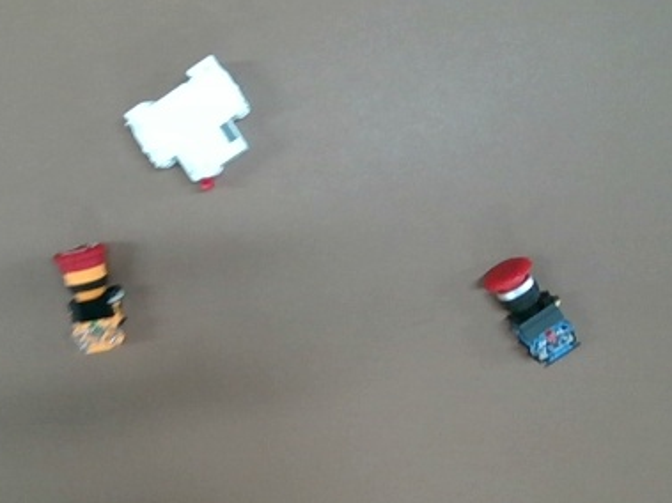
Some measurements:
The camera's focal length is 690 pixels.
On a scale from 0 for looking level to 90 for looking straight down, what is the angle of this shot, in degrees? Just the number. 82
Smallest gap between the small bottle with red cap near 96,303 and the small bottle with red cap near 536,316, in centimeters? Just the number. 26.3
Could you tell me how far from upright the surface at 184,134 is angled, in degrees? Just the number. 88
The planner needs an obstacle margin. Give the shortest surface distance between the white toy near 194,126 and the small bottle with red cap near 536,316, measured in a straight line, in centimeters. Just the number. 19.8
